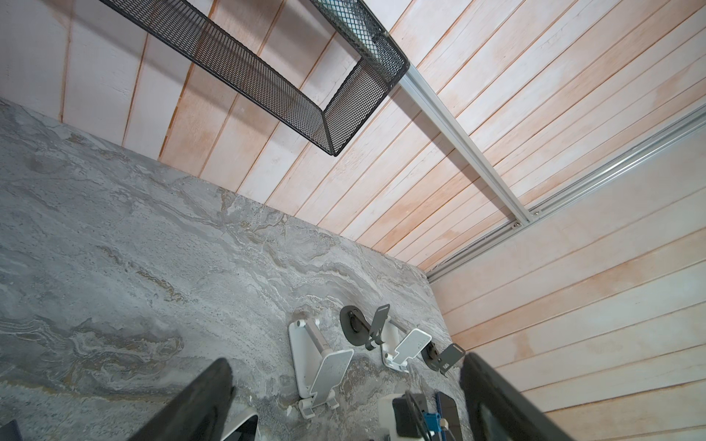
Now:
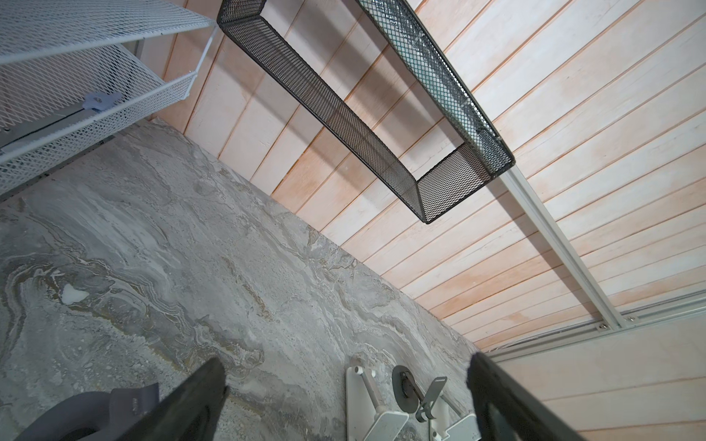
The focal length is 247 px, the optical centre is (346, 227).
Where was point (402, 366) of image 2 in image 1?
[349, 306]
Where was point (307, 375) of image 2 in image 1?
[242, 345]
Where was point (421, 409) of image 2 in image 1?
[370, 339]
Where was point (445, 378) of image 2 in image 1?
[388, 305]
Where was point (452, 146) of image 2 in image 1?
[354, 63]
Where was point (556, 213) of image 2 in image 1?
[468, 126]
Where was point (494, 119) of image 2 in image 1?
[394, 25]
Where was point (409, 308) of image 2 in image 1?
[351, 250]
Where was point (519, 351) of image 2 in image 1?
[454, 263]
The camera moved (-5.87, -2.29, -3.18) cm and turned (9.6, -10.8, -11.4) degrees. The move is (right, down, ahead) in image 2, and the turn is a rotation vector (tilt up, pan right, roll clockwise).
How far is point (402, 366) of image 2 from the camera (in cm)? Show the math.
In image 1: (349, 306)
Lens distortion: small, but non-square pixels can throw off triangulation
Depth: about 55.7 cm
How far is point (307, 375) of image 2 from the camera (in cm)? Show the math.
In image 1: (242, 345)
Lens distortion: small, but non-square pixels can throw off triangulation
Depth: about 39.7 cm
